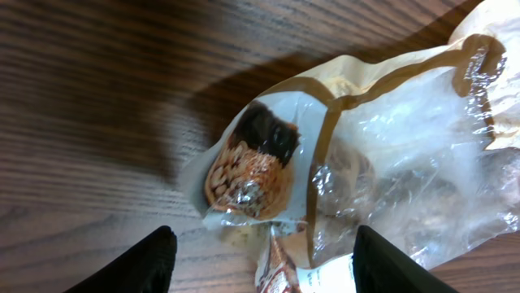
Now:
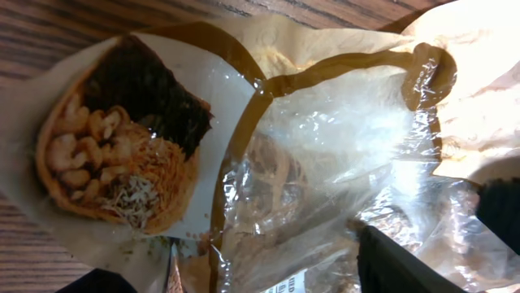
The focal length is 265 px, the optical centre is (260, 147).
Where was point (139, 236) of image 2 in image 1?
moved
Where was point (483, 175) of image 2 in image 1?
out of view
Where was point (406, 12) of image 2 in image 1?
out of view
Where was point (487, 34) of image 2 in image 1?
out of view
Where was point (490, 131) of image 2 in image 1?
out of view
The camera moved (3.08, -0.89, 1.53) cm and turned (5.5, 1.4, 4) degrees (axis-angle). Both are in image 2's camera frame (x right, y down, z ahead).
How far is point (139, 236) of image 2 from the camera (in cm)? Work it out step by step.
Match in image 1: it moved, so can't triangulate
Depth by eye: about 7.5 cm
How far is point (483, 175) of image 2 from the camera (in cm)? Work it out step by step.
Match in image 1: out of view, so can't triangulate
Depth by eye: about 11.3 cm
